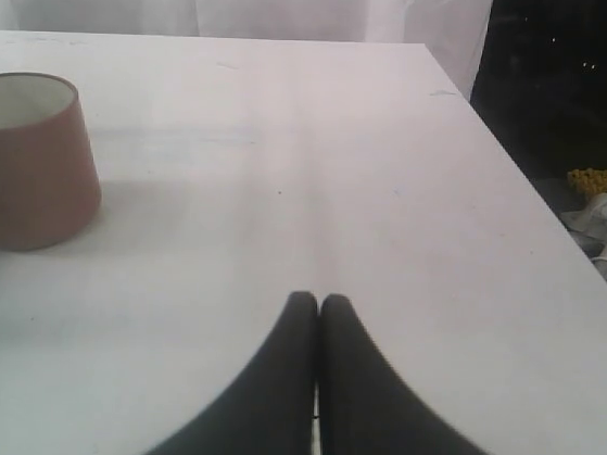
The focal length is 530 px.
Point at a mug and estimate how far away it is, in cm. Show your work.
Pixel: (36, 190)
Opposite edges: (36, 74), (36, 248)
Apparent size = 248 - 74 = 174 px
Physical size ≈ 11.0 cm
Depth = focal length · physical size / apparent size = 530 · 11.0 / 174 = 33.5 cm
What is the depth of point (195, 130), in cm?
48.9
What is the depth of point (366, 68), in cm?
63.9
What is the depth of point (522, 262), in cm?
36.1
